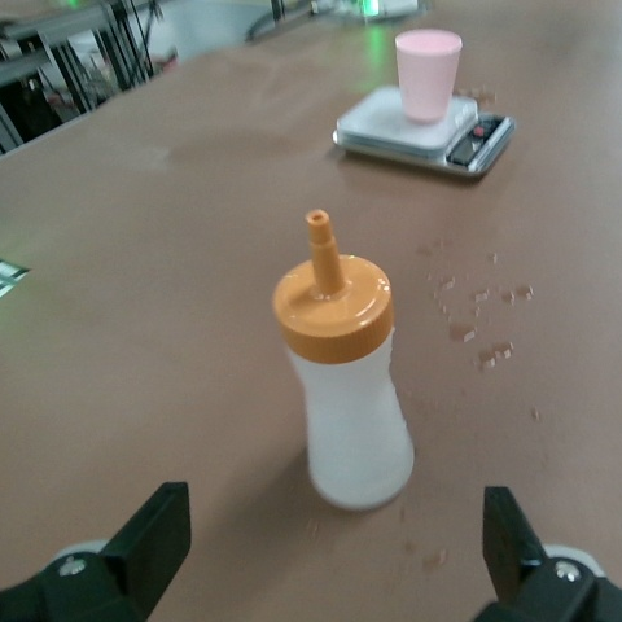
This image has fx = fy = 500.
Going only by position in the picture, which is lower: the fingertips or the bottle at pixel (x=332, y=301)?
the fingertips
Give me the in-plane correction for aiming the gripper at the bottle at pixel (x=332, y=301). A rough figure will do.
1 cm to the left and 6 cm up
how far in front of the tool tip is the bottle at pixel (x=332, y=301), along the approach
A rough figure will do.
approximately 6 cm
